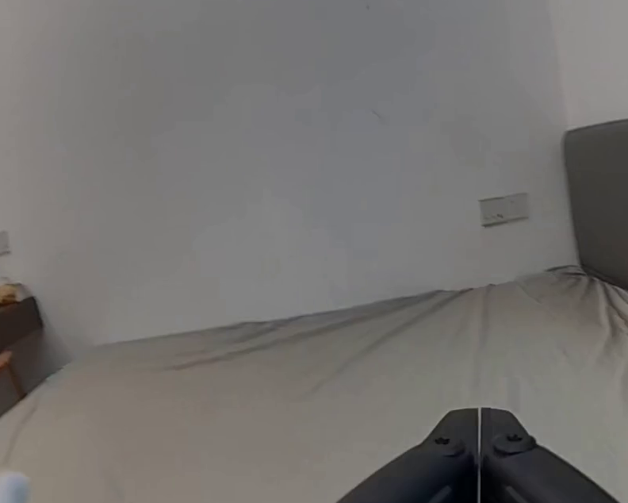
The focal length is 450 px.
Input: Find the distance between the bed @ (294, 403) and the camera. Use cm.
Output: Around 100.7 centimeters.
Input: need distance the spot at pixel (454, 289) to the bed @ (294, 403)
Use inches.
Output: roughly 31.2 inches
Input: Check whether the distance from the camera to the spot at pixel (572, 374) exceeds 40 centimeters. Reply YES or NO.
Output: YES
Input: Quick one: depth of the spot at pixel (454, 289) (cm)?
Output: Somewhere near 153.8 centimeters.
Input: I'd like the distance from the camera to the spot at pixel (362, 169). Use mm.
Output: That's 1520 millimeters.
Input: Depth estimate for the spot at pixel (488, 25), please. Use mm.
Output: It's roughly 1355 millimeters from the lens.
